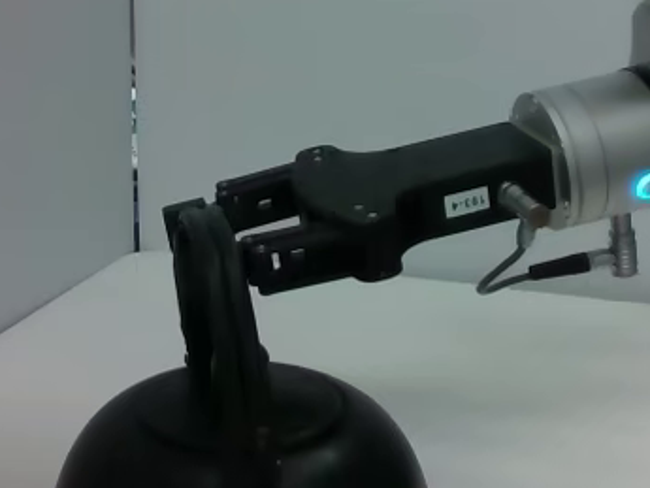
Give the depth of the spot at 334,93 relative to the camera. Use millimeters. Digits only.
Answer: 813
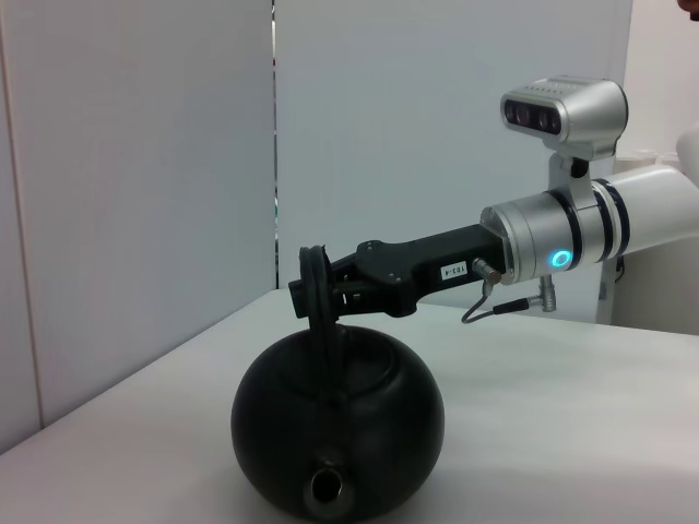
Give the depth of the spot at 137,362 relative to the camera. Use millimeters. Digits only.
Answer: 630
